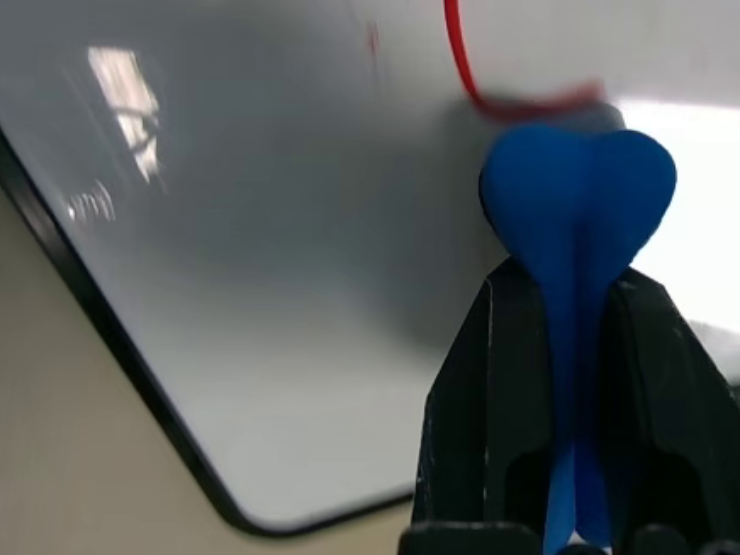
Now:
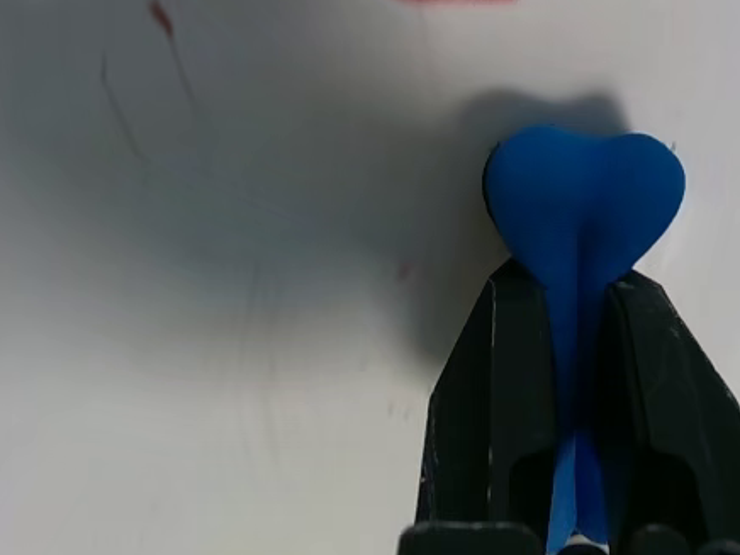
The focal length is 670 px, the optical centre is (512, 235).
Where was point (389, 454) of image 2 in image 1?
hidden
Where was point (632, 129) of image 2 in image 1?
moved
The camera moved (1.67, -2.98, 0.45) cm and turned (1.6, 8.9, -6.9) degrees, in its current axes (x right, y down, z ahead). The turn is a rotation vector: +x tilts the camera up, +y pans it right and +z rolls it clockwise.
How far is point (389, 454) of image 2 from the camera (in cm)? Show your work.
In image 1: hidden, so can't triangulate
Depth ≈ 13.2 cm
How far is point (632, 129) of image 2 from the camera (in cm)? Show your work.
In image 1: it moved, so can't triangulate
Depth ≈ 11.7 cm
